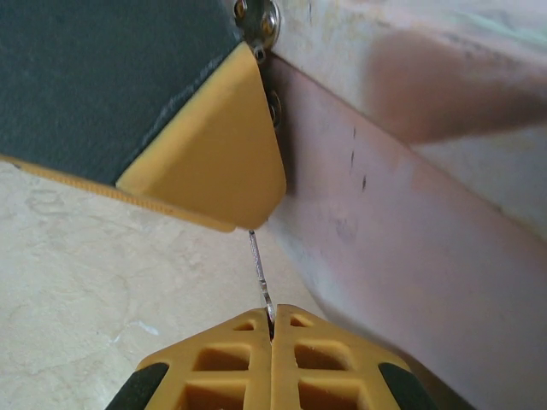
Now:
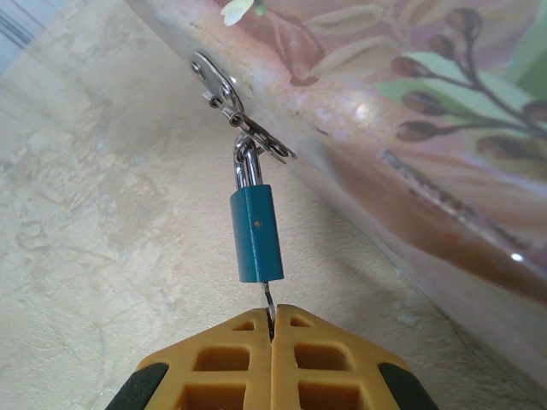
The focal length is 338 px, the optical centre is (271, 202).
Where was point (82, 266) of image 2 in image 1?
[104, 232]
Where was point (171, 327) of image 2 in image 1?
[191, 281]
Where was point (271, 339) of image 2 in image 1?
on the gripper
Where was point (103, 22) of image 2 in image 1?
hidden
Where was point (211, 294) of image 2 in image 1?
[226, 261]
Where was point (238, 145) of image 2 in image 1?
moved
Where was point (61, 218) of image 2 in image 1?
[80, 191]
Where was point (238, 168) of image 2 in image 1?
moved
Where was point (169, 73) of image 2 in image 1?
hidden
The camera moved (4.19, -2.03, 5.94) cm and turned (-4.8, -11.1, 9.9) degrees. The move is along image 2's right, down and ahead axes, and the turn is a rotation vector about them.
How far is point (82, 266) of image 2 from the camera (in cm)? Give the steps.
Same point in image 1: (104, 232)
Lens distortion: small
Without the rotation = (104, 232) rotated by (4.8, 11.1, -9.9) degrees = (184, 223)
Parallax in x = 184 - 82 = 102 px
Pixels from centre = 184 - 271 = -87 px
Depth = (focal length * move right - pixels from centre * move ahead) / parallax = (338 * 4.19 - (-87) * 5.94) / 102 = (1416.22 - (-516.78)) / 102 = 1933 / 102 = 19.0 cm
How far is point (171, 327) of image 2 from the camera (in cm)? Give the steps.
Same point in image 1: (191, 281)
Lens distortion: small
Without the rotation = (191, 281) rotated by (4.8, 11.1, -9.9) degrees = (270, 257)
Parallax in x = 270 - 171 = 99 px
Pixels from centre = 270 - 271 = -1 px
Depth = (focal length * move right - pixels from centre * move ahead) / parallax = (338 * 4.19 - (-1) * 5.94) / 99 = (1416.22 - (-5.94)) / 99 = 1422.16 / 99 = 14.4 cm
